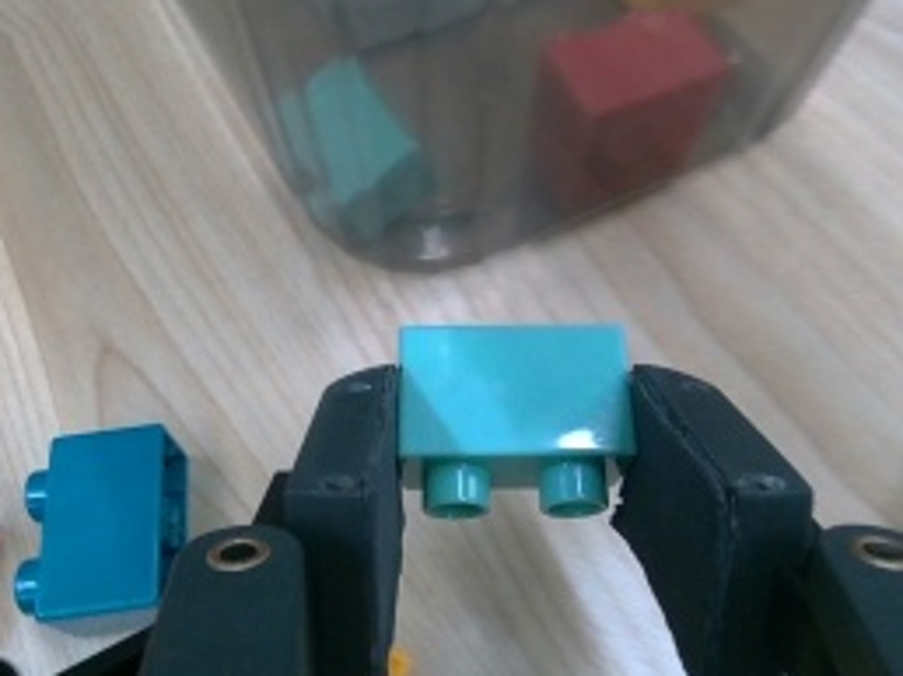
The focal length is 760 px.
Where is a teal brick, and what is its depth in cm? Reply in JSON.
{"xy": [516, 418], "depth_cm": 9.5}
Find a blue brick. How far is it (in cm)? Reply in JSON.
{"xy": [103, 523], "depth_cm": 12.4}
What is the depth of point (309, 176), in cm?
14.3
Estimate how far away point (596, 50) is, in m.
0.12
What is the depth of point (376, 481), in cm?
7.7
